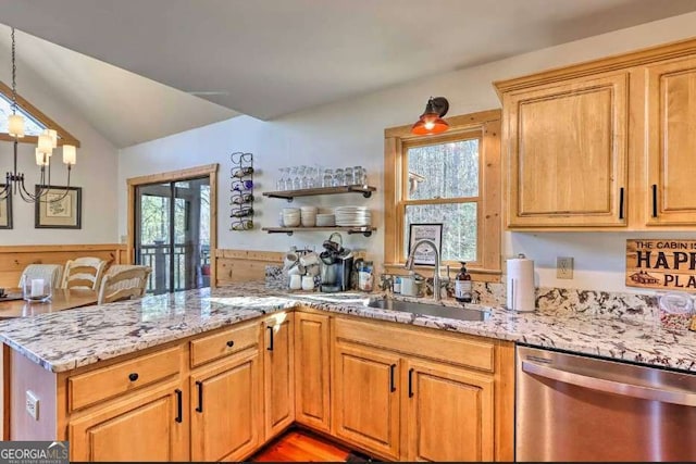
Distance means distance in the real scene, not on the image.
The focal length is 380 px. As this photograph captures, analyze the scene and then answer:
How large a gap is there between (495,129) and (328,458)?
213 cm

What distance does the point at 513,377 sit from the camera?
164 cm

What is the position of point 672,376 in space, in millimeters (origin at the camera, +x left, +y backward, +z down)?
(-1149, -1336, 512)

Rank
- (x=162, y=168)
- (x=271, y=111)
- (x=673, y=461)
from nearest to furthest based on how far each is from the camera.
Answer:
1. (x=673, y=461)
2. (x=271, y=111)
3. (x=162, y=168)

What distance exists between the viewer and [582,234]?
2025 mm

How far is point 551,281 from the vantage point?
6.93 ft

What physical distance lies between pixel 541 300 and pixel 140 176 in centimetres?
473

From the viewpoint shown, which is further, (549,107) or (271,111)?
(271,111)

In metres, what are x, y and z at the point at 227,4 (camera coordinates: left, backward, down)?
(0.55, -1.74, -1.05)

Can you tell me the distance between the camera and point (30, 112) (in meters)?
4.43

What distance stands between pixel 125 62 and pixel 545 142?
2.40 m

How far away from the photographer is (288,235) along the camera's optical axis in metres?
3.28

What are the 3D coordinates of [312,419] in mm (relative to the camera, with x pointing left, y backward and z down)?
(211, -2250, 1122)

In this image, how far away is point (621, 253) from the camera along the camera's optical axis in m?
1.93

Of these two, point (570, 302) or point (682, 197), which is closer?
point (682, 197)

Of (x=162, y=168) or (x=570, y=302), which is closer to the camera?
(x=570, y=302)

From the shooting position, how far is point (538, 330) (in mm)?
1670

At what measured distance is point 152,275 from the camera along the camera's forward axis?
4.80 metres

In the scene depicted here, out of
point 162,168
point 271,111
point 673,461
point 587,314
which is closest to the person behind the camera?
point 673,461

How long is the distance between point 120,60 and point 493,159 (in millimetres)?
2298

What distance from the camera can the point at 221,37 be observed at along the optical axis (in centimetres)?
201

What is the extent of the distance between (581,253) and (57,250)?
5.59 m

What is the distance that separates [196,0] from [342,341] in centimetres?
184
